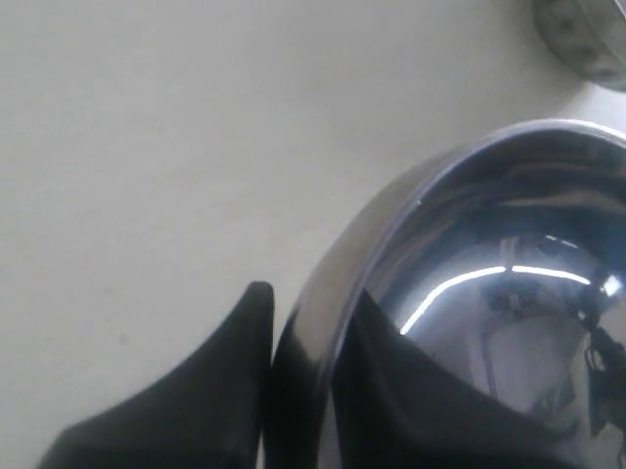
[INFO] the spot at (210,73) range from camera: 22.0cm
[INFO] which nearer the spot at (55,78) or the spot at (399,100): the spot at (55,78)
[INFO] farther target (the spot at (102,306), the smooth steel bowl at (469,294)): the spot at (102,306)
